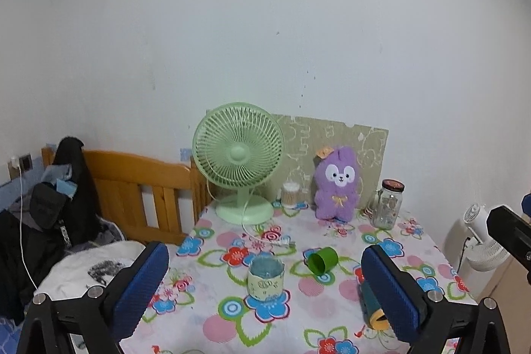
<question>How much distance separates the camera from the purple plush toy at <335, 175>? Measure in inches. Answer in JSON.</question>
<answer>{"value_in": 25.9}</answer>
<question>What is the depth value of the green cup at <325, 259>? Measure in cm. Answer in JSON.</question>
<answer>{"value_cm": 43.7}</answer>
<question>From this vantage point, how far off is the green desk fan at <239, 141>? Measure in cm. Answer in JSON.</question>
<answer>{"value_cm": 51.4}</answer>
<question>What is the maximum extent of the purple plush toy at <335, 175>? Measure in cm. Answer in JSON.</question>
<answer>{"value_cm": 20.9}</answer>
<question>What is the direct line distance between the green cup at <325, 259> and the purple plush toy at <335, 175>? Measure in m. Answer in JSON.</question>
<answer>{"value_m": 0.291}</answer>
